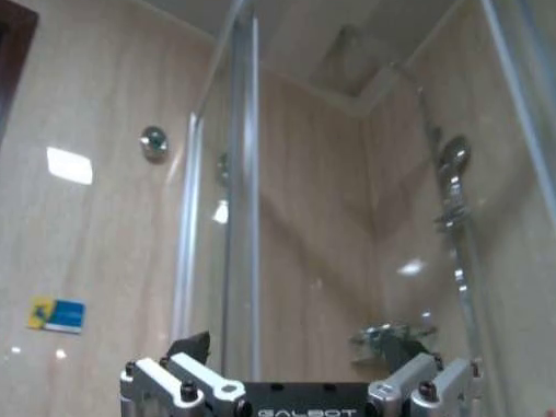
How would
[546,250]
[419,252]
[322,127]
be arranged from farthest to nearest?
1. [322,127]
2. [419,252]
3. [546,250]

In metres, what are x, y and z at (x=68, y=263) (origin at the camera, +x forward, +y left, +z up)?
(1.033, 0.619, -0.120)

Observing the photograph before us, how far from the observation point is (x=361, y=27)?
153.7cm

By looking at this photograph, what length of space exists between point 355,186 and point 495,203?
1.987 ft

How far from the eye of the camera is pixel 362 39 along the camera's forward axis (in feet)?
5.176

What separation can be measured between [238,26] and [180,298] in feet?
2.101

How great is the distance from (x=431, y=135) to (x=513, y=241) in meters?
0.479

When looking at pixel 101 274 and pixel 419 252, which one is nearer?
pixel 101 274

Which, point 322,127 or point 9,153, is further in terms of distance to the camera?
point 322,127

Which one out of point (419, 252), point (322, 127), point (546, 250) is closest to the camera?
point (546, 250)

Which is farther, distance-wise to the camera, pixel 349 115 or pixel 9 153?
pixel 349 115

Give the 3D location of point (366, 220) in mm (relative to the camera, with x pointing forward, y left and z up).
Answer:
(1584, -386, -39)

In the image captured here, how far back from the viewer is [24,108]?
1.115 meters

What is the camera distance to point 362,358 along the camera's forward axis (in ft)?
4.312

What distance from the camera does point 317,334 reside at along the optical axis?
1.272m

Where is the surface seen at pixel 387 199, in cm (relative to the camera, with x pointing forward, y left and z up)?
(157.2, -47.9, 3.0)

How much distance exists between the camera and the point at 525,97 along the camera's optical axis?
2.304 ft

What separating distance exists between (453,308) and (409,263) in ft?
0.750

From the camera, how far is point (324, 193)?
154.3cm

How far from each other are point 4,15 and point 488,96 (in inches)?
64.88

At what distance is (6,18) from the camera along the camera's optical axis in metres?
1.178

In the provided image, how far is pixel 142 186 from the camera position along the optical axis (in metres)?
1.201

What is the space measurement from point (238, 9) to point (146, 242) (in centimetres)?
60.4
